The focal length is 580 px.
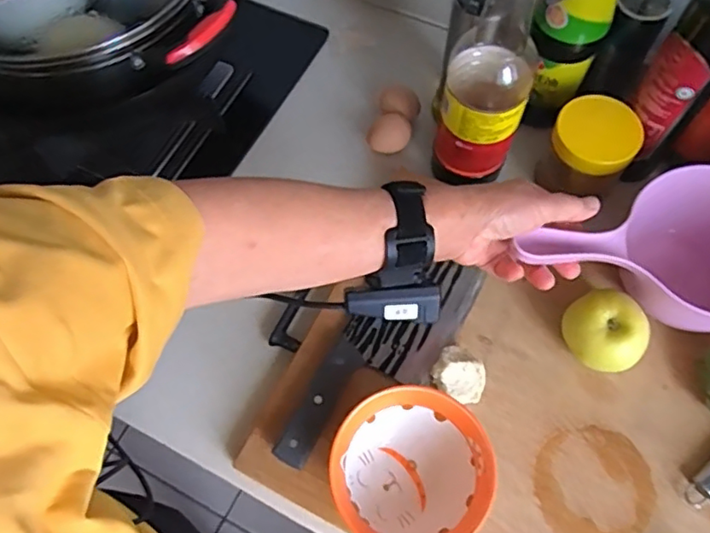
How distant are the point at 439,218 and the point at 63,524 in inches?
10.83

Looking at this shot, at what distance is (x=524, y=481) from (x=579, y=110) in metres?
0.347

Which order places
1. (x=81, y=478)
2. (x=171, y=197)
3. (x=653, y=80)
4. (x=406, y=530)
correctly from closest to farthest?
1. (x=81, y=478)
2. (x=171, y=197)
3. (x=406, y=530)
4. (x=653, y=80)

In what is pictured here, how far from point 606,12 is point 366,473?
463mm

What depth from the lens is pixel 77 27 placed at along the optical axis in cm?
52.5

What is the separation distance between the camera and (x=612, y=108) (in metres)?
0.554

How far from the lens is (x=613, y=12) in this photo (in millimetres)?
544

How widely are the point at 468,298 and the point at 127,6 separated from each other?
0.419 meters

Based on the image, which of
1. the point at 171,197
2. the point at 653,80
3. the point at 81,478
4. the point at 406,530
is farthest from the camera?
the point at 653,80

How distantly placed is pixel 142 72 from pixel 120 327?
311mm

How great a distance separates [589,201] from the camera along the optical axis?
1.473 ft

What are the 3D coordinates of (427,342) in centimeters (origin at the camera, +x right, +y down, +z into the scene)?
(6.7, 7.0, 54.0)

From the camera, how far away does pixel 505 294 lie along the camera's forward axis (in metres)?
0.558

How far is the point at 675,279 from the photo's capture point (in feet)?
1.936

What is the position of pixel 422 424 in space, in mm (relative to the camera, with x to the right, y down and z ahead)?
(58, 134, 498)

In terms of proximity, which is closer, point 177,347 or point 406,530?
point 406,530

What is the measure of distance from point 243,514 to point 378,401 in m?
0.891

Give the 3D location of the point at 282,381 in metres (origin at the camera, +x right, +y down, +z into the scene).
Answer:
(-0.067, 0.107, 0.540)

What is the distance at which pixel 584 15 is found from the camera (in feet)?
1.758

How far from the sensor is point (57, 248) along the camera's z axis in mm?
235

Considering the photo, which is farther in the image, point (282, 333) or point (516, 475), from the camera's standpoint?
point (282, 333)

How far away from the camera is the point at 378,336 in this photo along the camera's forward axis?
53.8 cm

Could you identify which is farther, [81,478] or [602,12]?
[602,12]
